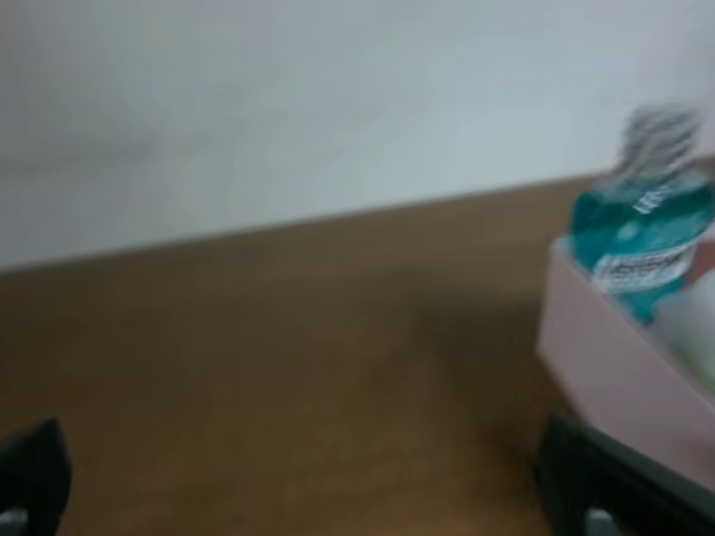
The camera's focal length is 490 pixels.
Estimate the left/right move needed to align the gripper with the blue mouthwash bottle at (644, 213). 0.190 meters right
how far do the fingers have to go forward to get to the blue mouthwash bottle at (644, 213) 0.185 meters
